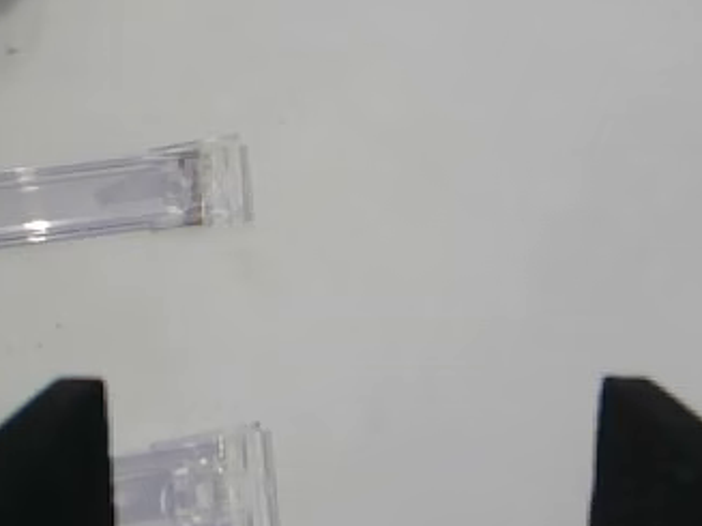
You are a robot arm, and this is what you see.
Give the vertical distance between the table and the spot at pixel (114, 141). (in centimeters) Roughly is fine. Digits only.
0

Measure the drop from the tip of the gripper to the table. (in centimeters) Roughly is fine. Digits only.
20

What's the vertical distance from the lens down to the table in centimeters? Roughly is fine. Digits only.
32

